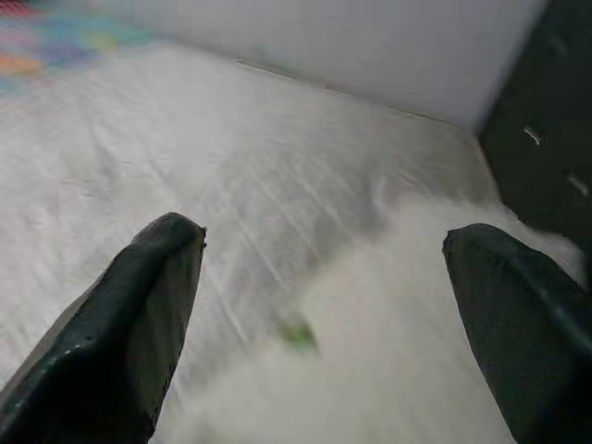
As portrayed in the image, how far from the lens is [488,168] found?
104.8 cm

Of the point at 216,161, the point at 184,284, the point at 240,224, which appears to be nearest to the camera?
the point at 184,284

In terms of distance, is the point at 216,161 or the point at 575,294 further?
the point at 216,161

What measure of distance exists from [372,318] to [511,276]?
31.0 cm

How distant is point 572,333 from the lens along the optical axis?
0.061 meters

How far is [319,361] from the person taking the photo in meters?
0.342

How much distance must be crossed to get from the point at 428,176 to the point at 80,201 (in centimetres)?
78.8

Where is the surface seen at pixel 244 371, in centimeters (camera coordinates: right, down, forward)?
(-4.9, 14.0, 35.4)

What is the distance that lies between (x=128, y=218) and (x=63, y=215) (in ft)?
0.321

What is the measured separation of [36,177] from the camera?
66.8cm

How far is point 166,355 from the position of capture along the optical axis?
3.03 inches

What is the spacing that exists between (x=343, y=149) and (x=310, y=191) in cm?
24.5

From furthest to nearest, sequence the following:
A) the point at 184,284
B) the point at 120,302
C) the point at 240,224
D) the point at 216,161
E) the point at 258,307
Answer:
the point at 216,161, the point at 240,224, the point at 258,307, the point at 184,284, the point at 120,302

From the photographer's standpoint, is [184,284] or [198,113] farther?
[198,113]

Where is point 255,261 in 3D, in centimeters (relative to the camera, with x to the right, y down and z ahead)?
(-6.8, 6.6, 61.9)

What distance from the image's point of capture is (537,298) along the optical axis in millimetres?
67

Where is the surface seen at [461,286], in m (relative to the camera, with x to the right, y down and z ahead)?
(0.042, 0.017, 0.097)

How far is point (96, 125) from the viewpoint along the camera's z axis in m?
0.843

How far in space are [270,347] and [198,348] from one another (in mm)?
152

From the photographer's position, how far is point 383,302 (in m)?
0.387

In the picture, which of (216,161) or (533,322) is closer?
(533,322)

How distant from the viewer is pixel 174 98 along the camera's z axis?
3.364ft

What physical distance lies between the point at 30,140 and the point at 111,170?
7.37 inches
